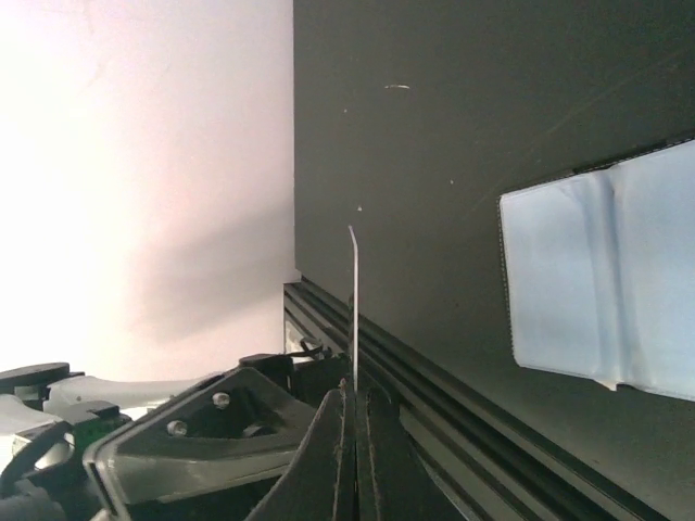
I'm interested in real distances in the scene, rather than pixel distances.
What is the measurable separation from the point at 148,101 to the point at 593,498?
2.274 feet

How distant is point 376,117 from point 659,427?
12.60 inches

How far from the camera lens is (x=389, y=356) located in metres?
0.407

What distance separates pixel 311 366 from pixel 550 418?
266 millimetres

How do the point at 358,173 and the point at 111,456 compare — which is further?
the point at 358,173

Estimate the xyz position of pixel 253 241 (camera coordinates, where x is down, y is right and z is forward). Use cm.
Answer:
(-3.5, -15.2, 72.4)

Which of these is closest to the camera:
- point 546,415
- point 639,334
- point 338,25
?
point 639,334

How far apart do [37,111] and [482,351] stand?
25.74 inches

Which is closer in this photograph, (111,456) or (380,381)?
(111,456)

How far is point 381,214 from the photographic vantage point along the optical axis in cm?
40.2

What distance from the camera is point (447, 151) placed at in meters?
0.303

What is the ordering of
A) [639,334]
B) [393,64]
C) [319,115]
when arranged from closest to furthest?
[639,334], [393,64], [319,115]

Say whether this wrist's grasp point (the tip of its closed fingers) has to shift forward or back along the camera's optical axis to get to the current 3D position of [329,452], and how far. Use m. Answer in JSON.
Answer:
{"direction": "back", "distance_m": 0.028}

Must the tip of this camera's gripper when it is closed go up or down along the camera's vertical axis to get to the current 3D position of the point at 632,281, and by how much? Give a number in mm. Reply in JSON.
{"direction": "up", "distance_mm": 25}

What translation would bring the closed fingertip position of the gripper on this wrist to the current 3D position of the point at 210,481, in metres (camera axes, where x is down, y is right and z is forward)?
(0.041, -0.048, 0.046)

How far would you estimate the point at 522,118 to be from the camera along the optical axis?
23.8 cm

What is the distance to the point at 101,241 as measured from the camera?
637mm

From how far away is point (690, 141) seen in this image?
15.2 centimetres

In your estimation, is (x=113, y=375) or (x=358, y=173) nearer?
(x=358, y=173)

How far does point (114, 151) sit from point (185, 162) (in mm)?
100

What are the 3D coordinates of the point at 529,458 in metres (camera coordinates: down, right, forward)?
(0.116, 0.110, 0.248)

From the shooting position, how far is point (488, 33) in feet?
0.847

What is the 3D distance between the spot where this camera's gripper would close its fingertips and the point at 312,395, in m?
0.352

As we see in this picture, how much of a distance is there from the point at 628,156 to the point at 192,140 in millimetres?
617

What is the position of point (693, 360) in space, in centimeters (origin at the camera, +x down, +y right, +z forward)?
(3.6, 12.8, 15.3)

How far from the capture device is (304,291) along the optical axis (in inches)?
26.74

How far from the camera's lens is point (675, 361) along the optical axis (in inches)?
6.26
